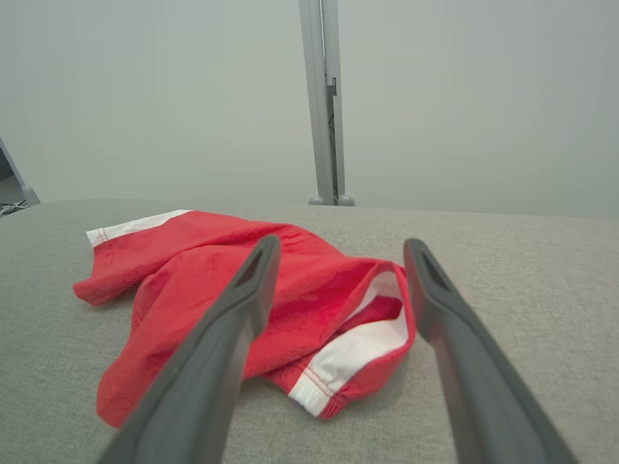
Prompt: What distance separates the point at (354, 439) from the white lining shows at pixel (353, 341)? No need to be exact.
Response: about 5 centimeters

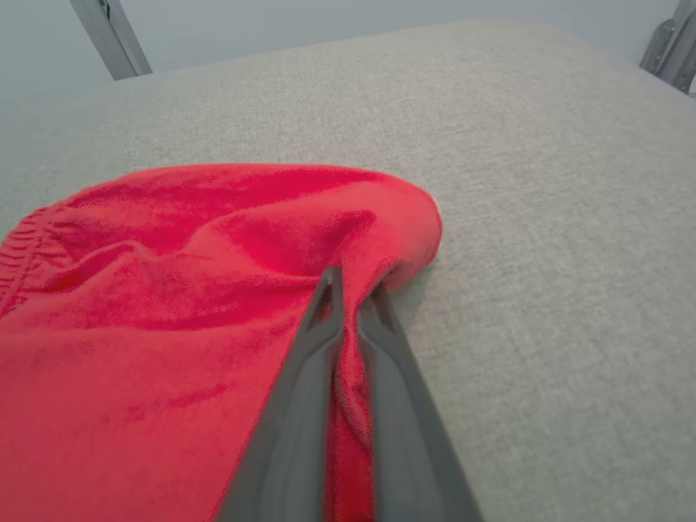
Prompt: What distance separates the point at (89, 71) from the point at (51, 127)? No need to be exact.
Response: about 42 centimeters

